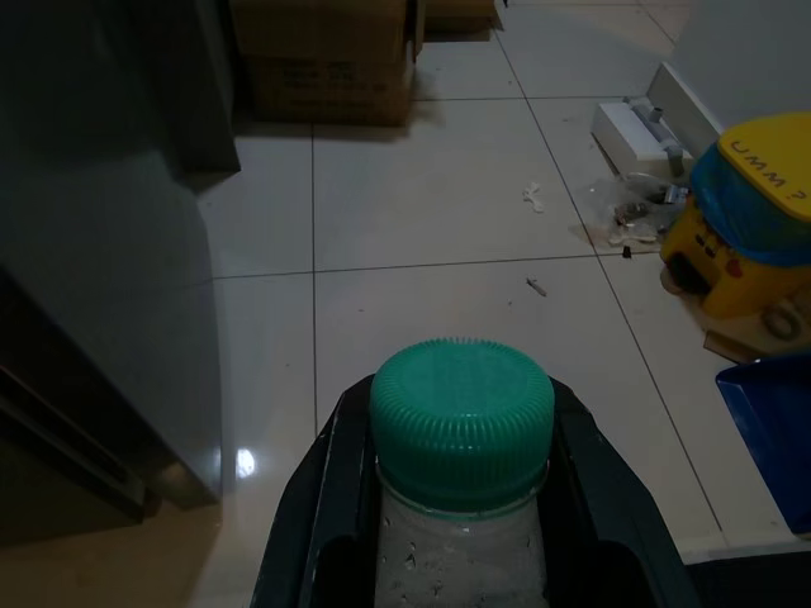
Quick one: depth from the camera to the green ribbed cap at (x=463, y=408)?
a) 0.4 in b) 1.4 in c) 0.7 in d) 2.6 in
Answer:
d
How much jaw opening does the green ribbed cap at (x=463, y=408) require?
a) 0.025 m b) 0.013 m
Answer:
a
